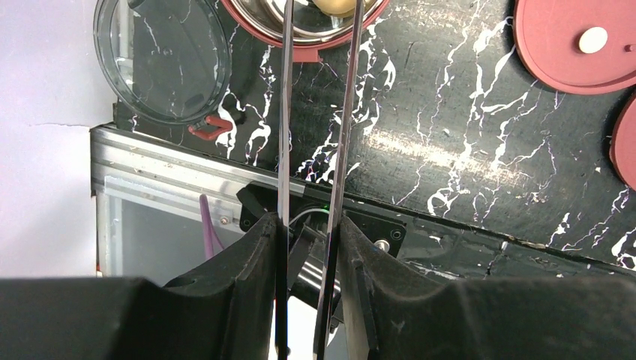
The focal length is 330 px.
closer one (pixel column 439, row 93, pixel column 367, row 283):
Pixel column 367, row 283.
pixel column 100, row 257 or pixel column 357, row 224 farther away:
Pixel column 100, row 257.
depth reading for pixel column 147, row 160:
16.1in.
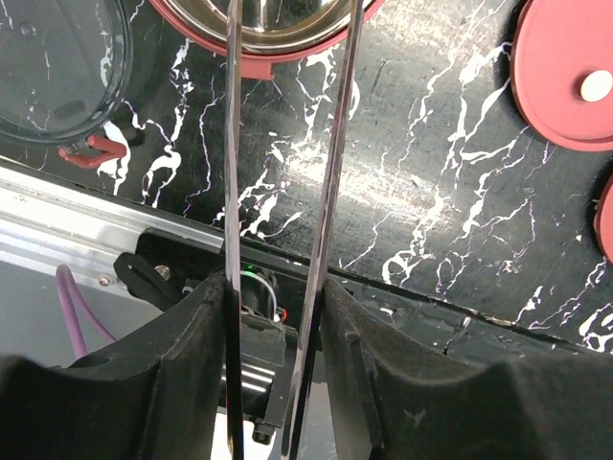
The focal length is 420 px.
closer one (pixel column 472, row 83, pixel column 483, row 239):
Pixel column 472, row 83.
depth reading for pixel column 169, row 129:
12.5in.
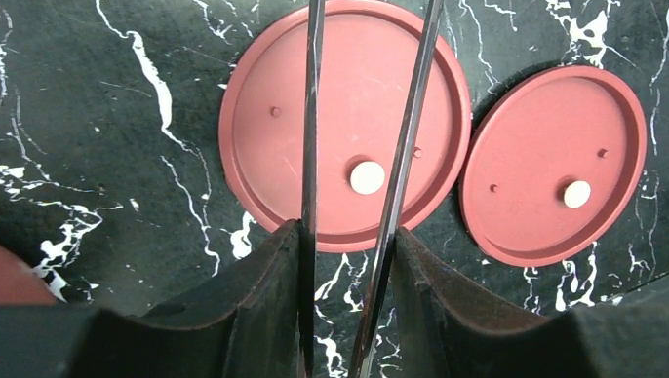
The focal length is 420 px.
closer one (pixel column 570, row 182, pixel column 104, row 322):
Pixel column 104, row 322.
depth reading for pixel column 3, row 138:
8.2in.
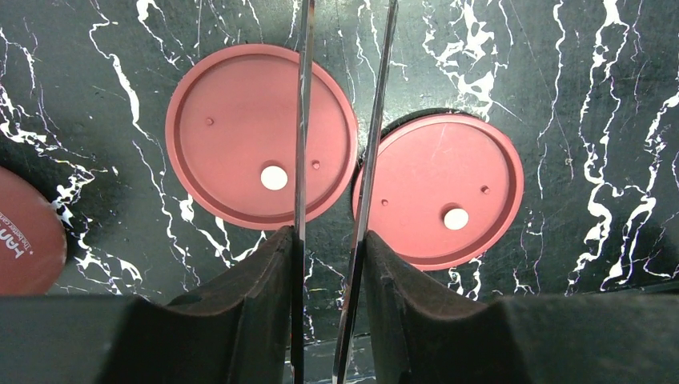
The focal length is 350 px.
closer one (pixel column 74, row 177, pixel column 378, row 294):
Pixel column 378, row 294.
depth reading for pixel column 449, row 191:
11.8in.
